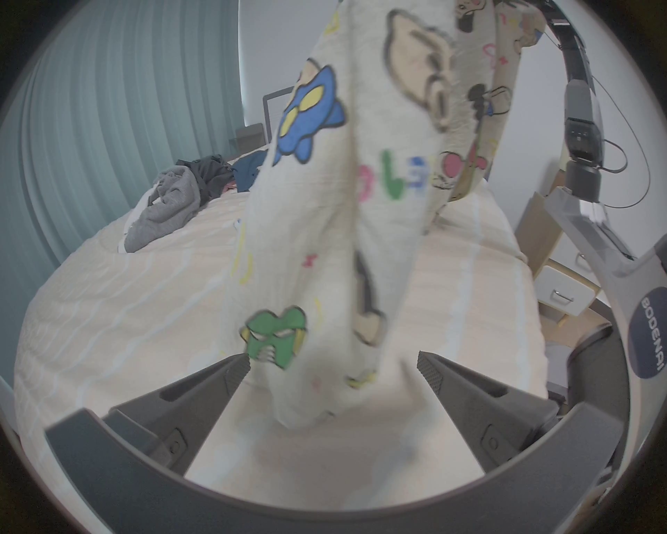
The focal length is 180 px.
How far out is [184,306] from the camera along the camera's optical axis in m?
0.160

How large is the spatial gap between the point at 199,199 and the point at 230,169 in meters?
0.169

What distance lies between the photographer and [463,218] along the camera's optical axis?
0.287 meters

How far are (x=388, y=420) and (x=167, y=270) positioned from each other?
31.2 cm

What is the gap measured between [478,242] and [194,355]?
14.77 inches

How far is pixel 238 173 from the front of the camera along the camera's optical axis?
44.7 centimetres

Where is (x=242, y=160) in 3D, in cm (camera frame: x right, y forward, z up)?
(-27.6, 46.4, 32.2)

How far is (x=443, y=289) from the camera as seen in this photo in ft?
0.542

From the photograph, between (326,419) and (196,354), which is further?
(196,354)

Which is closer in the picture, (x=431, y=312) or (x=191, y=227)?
(x=431, y=312)

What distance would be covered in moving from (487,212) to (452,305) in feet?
1.060

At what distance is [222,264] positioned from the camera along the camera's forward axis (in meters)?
0.207

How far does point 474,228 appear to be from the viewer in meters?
0.260

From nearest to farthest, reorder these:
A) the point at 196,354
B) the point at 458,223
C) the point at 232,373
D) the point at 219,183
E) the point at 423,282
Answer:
the point at 232,373 → the point at 196,354 → the point at 423,282 → the point at 458,223 → the point at 219,183

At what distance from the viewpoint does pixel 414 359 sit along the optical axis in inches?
4.62

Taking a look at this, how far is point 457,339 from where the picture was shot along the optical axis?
0.125 m

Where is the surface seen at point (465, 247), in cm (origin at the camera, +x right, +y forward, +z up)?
(18.7, 21.9, 2.8)

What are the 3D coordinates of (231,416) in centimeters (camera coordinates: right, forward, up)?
(-6.8, 8.9, -10.1)

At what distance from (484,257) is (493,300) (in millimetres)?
79

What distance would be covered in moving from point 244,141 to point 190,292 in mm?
1648

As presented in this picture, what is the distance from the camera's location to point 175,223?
0.317 metres

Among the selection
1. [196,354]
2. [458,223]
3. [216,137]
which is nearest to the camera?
[196,354]
